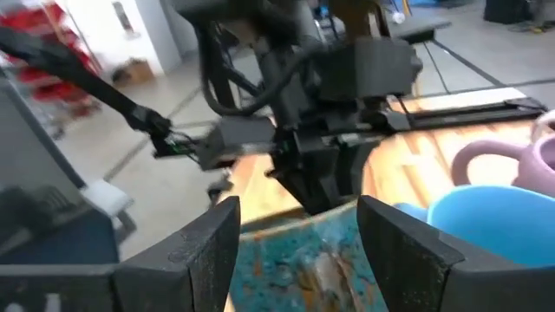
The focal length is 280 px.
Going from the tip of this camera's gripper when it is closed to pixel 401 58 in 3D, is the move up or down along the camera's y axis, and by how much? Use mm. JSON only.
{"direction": "up", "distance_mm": 80}

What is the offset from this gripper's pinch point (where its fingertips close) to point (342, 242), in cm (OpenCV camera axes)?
(2.2, 2.3, 2.7)

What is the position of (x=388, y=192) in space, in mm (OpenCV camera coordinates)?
(221, 70, 543)

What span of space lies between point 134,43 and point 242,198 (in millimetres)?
4854

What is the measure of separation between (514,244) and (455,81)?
3.17 meters

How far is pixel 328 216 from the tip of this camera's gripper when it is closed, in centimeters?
3.2

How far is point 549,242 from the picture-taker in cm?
18.1

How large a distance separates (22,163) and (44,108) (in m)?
3.77

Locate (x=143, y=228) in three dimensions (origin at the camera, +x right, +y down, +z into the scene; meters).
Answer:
(-0.858, 0.468, 1.826)

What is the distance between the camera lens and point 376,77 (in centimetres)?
16.9

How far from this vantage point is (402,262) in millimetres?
76

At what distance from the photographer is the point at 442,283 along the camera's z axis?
0.201 ft

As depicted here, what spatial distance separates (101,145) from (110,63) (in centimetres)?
203.8

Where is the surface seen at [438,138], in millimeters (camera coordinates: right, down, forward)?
(385, -44, 658)

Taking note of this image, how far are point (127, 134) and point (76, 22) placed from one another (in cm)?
223.2

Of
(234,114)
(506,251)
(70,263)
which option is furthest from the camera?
(70,263)

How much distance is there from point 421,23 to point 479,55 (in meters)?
2.99

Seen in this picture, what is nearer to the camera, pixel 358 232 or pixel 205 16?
pixel 358 232

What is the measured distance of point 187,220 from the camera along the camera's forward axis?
5.922 feet

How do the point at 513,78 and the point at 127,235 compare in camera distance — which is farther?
the point at 513,78

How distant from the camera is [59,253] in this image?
994 millimetres

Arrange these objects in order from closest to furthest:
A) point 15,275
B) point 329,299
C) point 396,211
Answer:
point 15,275 → point 396,211 → point 329,299

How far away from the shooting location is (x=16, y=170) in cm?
99.9

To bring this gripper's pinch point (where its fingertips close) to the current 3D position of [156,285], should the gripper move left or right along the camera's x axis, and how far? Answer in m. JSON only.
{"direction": "left", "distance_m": 0.030}

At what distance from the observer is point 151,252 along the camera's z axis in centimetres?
6.2

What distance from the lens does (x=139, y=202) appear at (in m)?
2.08

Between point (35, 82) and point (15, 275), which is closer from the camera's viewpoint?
point (15, 275)
